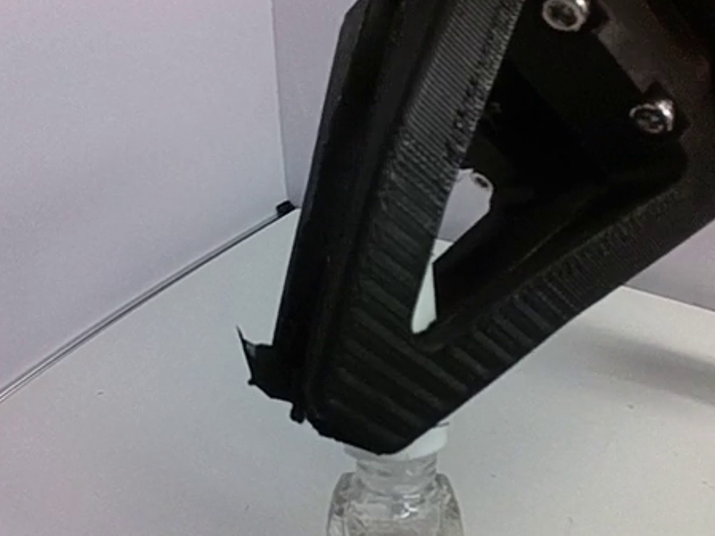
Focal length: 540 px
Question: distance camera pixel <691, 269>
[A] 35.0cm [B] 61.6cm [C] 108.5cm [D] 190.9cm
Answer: B

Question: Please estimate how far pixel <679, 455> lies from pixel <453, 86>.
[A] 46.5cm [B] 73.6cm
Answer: A

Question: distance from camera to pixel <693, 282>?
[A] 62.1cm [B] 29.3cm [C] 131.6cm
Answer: A

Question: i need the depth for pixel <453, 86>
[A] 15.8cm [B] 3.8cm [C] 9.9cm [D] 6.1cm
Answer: D

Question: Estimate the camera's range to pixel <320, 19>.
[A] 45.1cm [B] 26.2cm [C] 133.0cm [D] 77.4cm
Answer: D

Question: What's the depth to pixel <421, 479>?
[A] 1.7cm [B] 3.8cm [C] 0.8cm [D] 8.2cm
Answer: D

